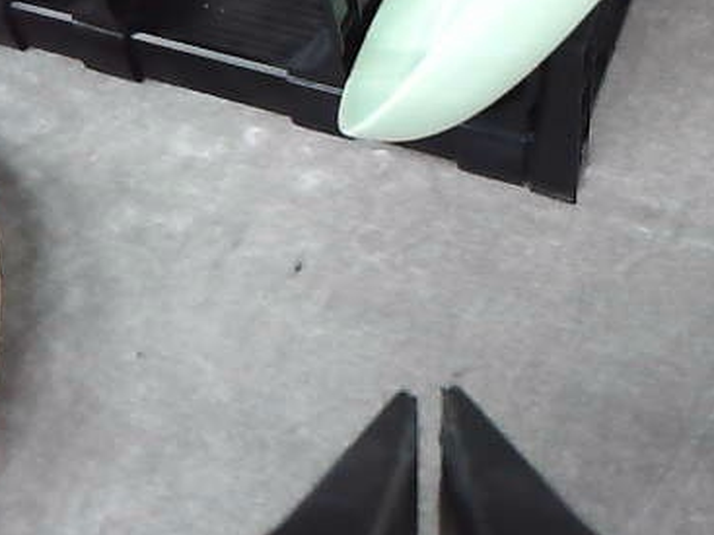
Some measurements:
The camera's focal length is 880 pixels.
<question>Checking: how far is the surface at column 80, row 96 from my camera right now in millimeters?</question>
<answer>335</answer>
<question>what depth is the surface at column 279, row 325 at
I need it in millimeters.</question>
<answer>282</answer>
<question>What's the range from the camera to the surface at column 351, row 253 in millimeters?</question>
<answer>287</answer>
